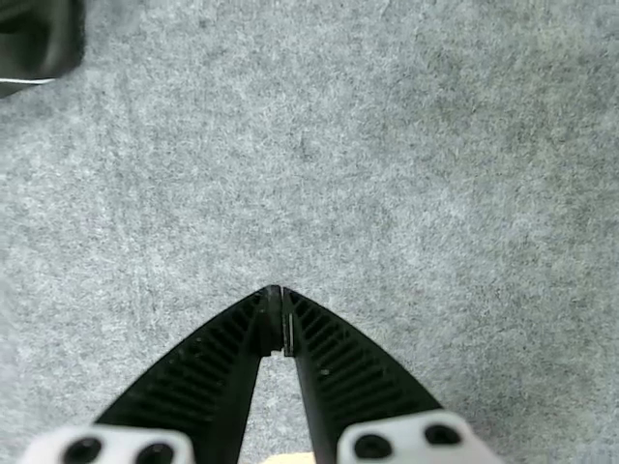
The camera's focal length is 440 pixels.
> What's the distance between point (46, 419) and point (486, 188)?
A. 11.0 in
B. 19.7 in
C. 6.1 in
A
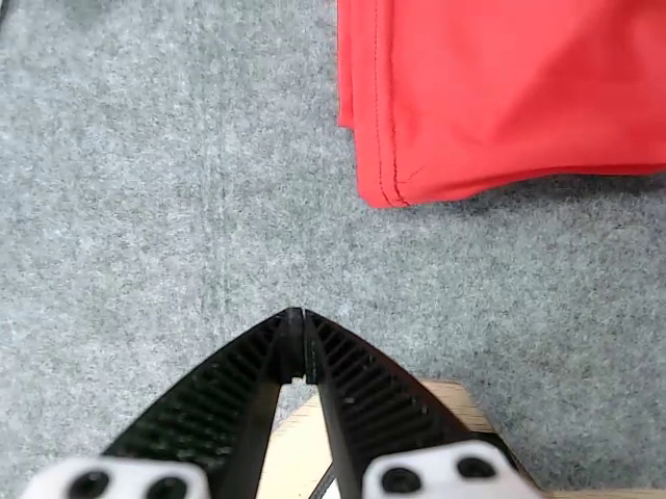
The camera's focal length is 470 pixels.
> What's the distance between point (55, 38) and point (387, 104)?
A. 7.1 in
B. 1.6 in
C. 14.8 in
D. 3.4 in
A
